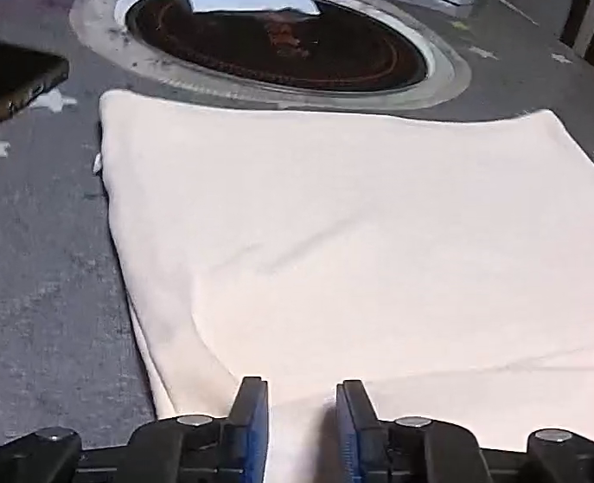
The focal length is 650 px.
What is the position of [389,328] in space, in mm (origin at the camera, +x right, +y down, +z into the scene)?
(33, 31, 229)

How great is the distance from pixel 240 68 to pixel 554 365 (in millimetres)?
284

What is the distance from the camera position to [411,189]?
30.9cm

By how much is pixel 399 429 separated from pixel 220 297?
126mm

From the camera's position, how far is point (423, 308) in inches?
9.53

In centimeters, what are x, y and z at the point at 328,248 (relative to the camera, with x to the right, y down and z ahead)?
(1.3, 0.3, 26.0)

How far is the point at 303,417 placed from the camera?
0.608 ft

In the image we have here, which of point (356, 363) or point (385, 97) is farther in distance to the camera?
point (385, 97)

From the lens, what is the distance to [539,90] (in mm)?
500

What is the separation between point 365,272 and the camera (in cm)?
25.3

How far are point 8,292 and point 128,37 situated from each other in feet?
0.87

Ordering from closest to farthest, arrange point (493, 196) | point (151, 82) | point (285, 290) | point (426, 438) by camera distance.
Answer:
1. point (426, 438)
2. point (285, 290)
3. point (493, 196)
4. point (151, 82)

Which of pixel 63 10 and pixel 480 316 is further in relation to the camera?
pixel 63 10

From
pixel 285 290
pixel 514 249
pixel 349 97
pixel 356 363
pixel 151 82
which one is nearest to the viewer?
pixel 356 363

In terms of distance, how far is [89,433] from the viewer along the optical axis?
0.582ft

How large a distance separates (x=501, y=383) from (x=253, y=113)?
191 mm

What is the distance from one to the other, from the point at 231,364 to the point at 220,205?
8.5cm

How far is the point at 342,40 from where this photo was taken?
503 mm

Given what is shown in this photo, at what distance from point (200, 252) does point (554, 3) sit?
9.285 feet

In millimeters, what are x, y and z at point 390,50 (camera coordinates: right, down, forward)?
(75, -154, 502)

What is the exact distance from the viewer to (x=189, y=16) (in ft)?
1.60

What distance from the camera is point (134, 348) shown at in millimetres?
208
